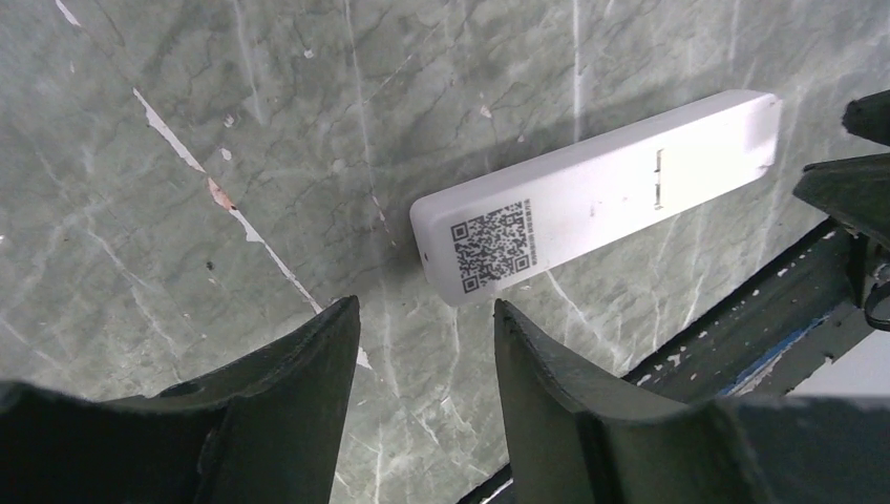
the remote control distance to camera (inches) ... 6
